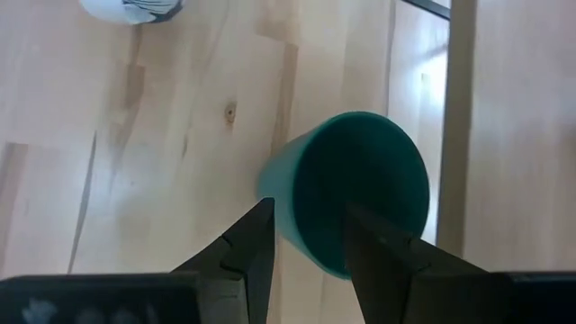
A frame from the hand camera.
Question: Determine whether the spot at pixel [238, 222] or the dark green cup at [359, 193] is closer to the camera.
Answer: Should be the spot at pixel [238, 222].

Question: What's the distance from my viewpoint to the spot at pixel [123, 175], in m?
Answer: About 0.194 m.

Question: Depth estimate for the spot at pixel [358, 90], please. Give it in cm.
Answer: It's roughly 26.4 cm from the lens.

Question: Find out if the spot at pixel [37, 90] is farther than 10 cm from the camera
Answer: Yes.

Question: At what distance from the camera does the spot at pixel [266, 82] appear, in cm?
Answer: That's 23.4 cm.

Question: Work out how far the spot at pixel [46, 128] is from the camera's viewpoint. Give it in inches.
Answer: Approximately 7.1 in.

